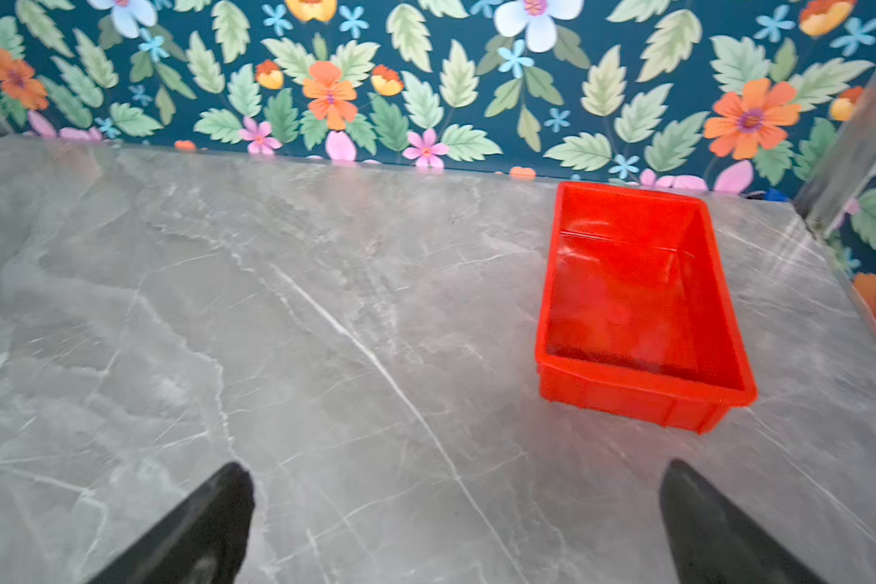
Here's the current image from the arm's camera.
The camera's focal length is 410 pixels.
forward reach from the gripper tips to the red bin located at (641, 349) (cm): 19.8
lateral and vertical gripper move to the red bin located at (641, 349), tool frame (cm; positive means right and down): 16.0, 13.2
